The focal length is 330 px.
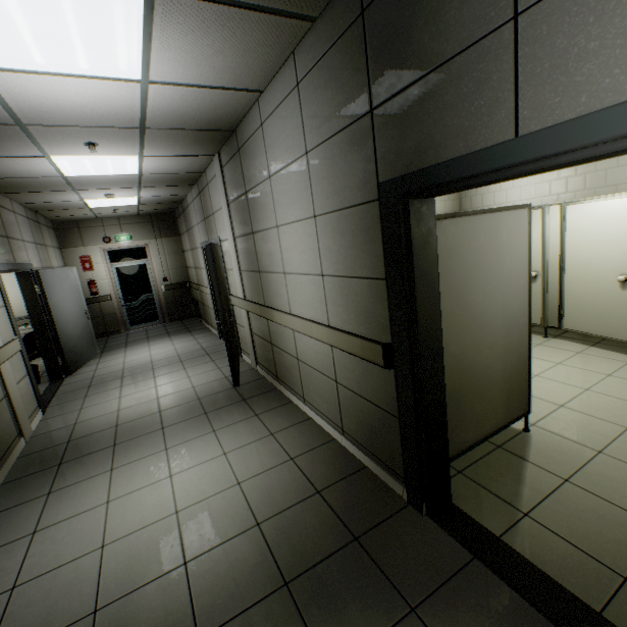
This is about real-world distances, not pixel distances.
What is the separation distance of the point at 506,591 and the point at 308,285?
2.41 metres

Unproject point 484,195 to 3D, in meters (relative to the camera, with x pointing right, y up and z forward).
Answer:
(3.42, 2.37, 6.50)

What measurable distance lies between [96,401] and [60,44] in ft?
14.9

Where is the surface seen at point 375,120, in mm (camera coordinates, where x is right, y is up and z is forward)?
(353, 1100, 1842)

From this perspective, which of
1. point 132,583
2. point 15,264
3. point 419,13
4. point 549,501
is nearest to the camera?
point 419,13

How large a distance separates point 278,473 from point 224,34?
329 cm

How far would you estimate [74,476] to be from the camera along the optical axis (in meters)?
3.20

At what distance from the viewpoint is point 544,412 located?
3.19 m

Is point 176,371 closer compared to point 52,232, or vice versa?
point 176,371

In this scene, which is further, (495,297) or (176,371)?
(176,371)

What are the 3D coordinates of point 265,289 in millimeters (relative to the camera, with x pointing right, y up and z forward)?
(-609, 315, 4127)

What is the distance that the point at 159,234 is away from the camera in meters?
9.80

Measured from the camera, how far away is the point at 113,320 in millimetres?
9531

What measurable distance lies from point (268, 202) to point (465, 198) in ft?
17.1

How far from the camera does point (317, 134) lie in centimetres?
237

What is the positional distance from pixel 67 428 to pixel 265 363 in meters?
2.63

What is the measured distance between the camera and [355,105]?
6.43 ft

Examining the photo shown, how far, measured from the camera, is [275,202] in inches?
129

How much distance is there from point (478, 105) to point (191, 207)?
23.3 feet

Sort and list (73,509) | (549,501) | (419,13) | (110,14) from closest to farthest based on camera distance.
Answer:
(419,13) → (110,14) → (549,501) → (73,509)

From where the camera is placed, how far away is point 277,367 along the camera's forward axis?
173 inches

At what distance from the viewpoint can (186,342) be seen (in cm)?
765

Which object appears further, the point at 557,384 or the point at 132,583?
the point at 557,384
